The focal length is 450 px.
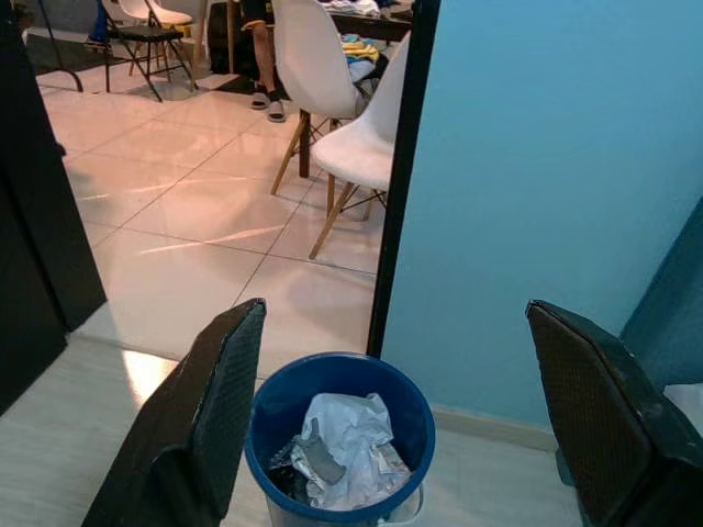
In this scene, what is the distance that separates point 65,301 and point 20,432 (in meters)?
0.30

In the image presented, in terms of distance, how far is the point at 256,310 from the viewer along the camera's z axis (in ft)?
0.35

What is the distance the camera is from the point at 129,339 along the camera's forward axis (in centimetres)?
111.8

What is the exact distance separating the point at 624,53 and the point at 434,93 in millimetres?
227

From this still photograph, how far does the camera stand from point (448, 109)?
0.61 meters

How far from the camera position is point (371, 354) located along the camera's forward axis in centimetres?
92.2

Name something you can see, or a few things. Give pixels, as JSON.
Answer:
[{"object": "bin", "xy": [264, 434]}]

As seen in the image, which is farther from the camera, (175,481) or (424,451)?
(424,451)

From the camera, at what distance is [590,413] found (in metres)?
0.08

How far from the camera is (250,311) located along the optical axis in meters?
0.10

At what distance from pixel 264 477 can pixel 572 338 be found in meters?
0.61

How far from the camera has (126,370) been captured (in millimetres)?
1039

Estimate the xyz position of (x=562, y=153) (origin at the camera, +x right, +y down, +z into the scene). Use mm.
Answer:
(290, -144, 610)

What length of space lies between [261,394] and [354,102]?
3.464ft

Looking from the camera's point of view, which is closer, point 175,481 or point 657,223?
point 175,481

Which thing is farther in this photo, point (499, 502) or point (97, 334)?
point (97, 334)

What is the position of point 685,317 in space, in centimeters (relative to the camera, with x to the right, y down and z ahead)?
(46.3, 8.4, 61.4)

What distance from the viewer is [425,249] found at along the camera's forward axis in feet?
2.46
